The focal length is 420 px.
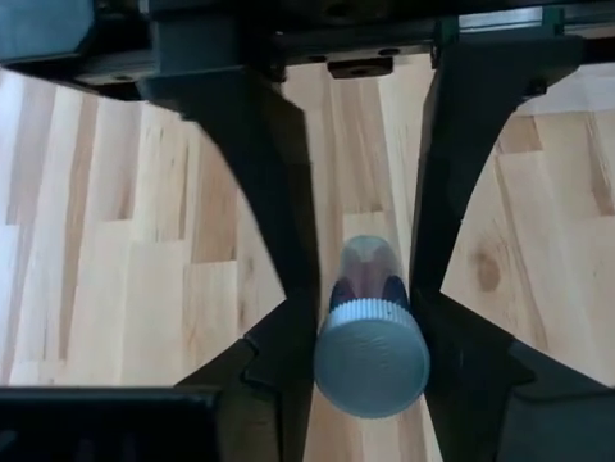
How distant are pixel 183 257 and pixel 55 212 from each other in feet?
0.419

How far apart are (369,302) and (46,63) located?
0.089 meters

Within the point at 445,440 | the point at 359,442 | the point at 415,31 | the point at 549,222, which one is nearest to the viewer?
the point at 445,440

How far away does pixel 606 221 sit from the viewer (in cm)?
32.1

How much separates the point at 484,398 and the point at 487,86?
69mm

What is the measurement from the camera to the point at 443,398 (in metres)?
0.080

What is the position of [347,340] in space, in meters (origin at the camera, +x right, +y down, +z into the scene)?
(0.008, 0.023, 0.085)

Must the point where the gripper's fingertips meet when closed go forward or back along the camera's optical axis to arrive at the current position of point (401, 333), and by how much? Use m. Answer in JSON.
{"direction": "back", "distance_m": 0.024}

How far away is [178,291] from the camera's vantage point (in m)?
0.341

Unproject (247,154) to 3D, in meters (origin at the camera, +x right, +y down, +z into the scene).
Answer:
(-0.014, -0.018, 0.098)

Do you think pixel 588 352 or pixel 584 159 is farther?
pixel 584 159

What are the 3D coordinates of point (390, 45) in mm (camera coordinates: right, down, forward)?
(21, -47, 105)

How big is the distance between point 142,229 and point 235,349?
1.046 ft

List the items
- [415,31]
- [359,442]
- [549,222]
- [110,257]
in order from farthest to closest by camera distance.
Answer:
[110,257]
[549,222]
[359,442]
[415,31]

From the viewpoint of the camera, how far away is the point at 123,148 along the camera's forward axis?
1.281 ft

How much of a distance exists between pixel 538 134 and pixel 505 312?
0.532 feet

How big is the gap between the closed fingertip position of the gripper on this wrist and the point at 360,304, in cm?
2.1

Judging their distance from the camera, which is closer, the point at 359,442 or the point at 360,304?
the point at 360,304

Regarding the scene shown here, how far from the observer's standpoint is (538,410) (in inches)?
1.99

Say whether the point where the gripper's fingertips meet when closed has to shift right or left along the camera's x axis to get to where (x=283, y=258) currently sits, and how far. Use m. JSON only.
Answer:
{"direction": "left", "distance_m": 0.023}

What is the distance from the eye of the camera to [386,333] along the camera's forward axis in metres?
0.084

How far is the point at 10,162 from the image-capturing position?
398 millimetres

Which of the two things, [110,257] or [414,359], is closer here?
[414,359]

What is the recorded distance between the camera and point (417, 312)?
3.69 inches

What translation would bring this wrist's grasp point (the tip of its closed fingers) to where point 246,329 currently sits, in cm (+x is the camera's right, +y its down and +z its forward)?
(-6.4, 5.6, 21.7)

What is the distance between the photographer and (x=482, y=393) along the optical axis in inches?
2.53

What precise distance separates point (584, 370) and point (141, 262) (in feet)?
1.165
